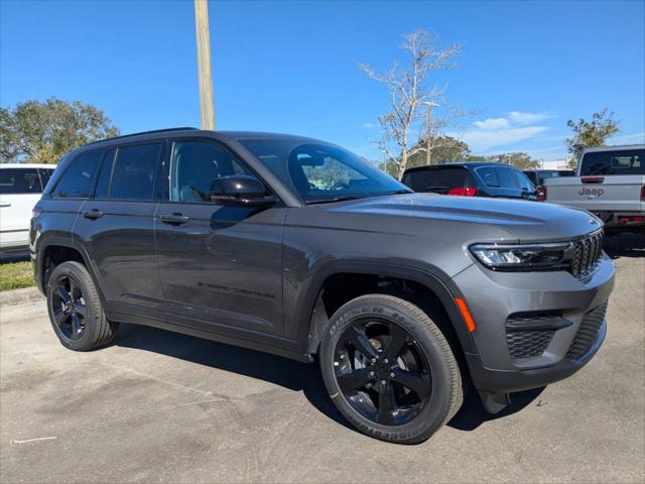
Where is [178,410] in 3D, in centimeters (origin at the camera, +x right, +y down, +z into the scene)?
(-96, 113, 320)

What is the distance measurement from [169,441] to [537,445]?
2.09m

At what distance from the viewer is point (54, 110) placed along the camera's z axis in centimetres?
4125

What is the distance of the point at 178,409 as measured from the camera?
10.6ft

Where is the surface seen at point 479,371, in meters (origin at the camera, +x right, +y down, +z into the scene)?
(0.78, 0.65, 2.40)

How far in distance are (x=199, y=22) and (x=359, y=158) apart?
4447 mm

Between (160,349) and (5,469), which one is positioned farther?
(160,349)

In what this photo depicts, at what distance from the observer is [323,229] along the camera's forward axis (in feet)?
9.12

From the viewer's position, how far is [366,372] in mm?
2734

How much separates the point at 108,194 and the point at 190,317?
1444 mm

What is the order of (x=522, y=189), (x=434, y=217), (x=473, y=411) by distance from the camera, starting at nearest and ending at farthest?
(x=434, y=217)
(x=473, y=411)
(x=522, y=189)

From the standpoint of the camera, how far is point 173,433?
2.91 meters

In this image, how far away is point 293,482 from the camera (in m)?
2.40

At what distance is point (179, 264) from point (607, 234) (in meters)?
8.30

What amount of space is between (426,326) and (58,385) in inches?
115

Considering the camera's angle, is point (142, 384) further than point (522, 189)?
No

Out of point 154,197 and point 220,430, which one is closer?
point 220,430

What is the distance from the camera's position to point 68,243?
429 cm

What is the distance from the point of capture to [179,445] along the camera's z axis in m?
2.78

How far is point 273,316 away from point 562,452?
5.84ft

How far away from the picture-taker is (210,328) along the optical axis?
3.32 metres

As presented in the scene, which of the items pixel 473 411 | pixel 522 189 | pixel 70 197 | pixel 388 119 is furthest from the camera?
pixel 388 119

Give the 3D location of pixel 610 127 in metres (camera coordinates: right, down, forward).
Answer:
(18.46, -7.34, 30.80)
